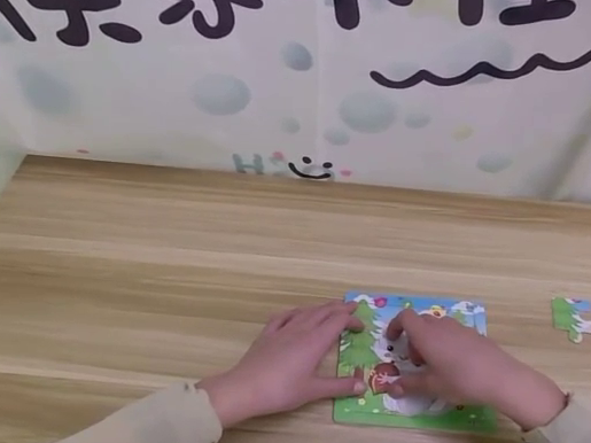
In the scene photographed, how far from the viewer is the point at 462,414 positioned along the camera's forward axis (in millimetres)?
495

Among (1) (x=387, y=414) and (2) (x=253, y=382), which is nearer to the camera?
(2) (x=253, y=382)

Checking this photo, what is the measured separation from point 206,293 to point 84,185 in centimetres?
24.3

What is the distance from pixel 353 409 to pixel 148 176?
40.8cm

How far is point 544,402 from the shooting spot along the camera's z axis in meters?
0.392

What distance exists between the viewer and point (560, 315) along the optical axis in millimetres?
557

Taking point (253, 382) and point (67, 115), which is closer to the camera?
point (253, 382)

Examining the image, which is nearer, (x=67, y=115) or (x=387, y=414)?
(x=387, y=414)

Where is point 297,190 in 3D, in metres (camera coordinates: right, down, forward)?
(0.004, -0.042, 0.687)

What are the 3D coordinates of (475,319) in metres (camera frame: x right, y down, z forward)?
(0.189, 0.114, 0.554)

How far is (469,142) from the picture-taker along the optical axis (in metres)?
0.594

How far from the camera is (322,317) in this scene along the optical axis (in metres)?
0.525

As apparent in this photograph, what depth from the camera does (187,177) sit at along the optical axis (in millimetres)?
709

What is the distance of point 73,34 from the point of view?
519 mm

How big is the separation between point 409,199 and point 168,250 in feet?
0.963

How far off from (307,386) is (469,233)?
292 mm

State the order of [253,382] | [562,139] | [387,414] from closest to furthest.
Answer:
[253,382]
[387,414]
[562,139]

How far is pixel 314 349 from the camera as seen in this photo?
0.489m

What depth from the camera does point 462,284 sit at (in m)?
0.584

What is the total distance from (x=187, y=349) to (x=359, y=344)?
0.554ft

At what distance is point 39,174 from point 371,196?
416mm

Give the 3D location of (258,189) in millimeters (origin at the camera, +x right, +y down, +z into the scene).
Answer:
(-44, -43, 688)

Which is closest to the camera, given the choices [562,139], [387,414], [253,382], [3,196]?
[253,382]
